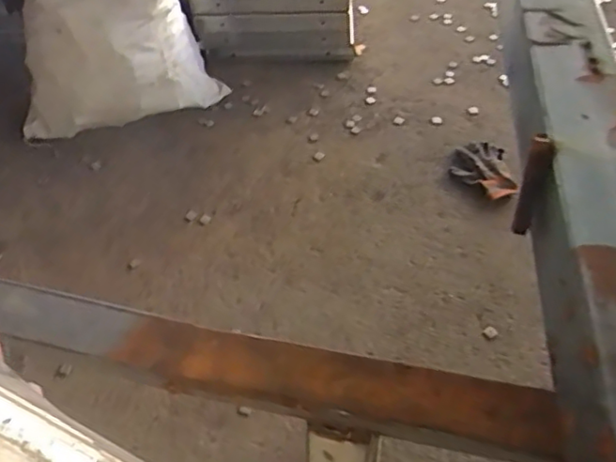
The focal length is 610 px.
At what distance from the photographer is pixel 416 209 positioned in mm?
1395

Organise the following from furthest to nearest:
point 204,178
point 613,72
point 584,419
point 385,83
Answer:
1. point 385,83
2. point 204,178
3. point 613,72
4. point 584,419

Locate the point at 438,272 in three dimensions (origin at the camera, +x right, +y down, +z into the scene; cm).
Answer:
(27.5, 8.8, 129.1)

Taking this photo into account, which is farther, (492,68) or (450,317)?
(492,68)

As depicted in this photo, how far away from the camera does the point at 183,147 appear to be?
1580mm

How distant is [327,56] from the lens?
1651mm

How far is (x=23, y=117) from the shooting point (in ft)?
5.31

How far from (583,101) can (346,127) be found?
1.08m

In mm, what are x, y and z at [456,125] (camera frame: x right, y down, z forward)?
(374, -265, 1535)

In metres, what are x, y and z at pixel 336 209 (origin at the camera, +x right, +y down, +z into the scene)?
(0.066, -0.049, 1.410)

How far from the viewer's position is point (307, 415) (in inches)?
18.00

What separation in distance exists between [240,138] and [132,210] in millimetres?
324

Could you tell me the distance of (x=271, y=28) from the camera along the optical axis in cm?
166.0

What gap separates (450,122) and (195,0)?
2.399 feet

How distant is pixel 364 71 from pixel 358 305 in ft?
2.38

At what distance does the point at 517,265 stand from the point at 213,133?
0.82 m

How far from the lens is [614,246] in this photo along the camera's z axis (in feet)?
1.40

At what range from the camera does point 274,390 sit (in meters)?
0.45

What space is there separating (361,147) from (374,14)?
62.2cm

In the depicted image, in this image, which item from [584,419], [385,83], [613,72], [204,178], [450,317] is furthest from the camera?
[385,83]

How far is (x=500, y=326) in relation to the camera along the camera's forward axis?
47.67 inches

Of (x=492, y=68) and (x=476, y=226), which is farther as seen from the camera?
(x=492, y=68)

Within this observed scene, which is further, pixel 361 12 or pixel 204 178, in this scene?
pixel 361 12
